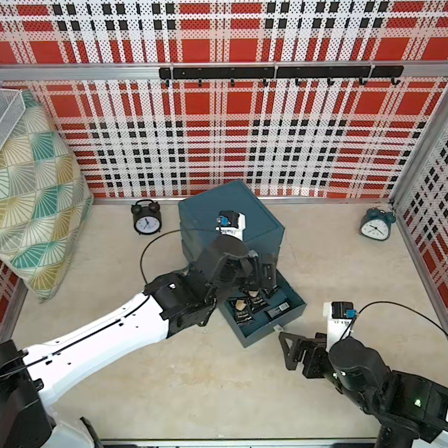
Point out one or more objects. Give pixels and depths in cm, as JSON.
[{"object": "black hook rail", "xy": [330, 73], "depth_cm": 90.3}, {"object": "patterned pillow", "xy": [29, 208], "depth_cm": 86.9}, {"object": "teal alarm clock", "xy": [377, 223], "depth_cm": 109.2}]
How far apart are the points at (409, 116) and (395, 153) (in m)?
0.129
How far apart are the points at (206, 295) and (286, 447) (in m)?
0.458
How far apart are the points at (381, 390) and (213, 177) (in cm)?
85.6
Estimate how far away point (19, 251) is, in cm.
89.0
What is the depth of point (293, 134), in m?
1.109
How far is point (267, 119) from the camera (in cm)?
107.0
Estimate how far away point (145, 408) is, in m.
0.829
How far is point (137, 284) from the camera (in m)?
1.036
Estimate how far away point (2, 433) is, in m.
0.419
